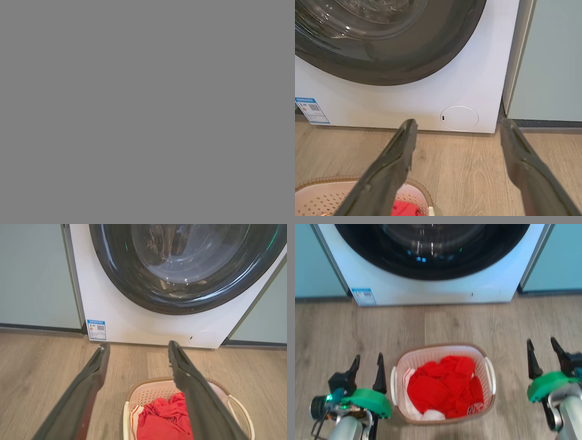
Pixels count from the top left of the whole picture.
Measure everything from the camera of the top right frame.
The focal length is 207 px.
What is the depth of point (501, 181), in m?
0.560
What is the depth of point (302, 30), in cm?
43.5
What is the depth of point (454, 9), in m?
0.380
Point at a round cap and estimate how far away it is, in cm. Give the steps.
Pixel: (460, 118)
Edges: (441, 118), (478, 118)
Size in pixels = 478 − 441 = 37 px
Physical size ≈ 11.0 cm
Distance = focal length × physical size / size in pixels = 207 × 11.0 / 37 = 61.5 cm
